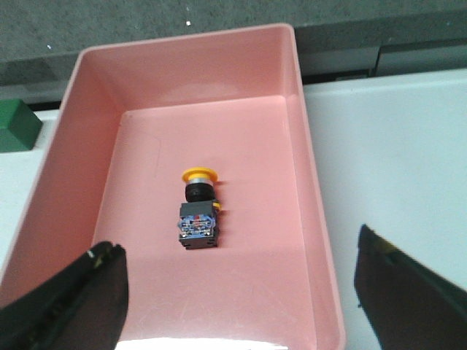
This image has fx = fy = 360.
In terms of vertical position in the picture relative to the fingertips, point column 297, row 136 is further up.
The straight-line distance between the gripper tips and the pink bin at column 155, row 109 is 38.7 cm.
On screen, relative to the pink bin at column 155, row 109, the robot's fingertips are lower.
